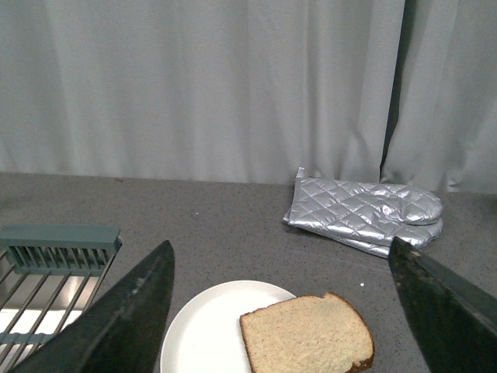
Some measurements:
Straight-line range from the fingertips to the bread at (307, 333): 29.6cm.
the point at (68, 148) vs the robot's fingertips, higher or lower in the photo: Higher.
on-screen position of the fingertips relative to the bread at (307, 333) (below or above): Above.
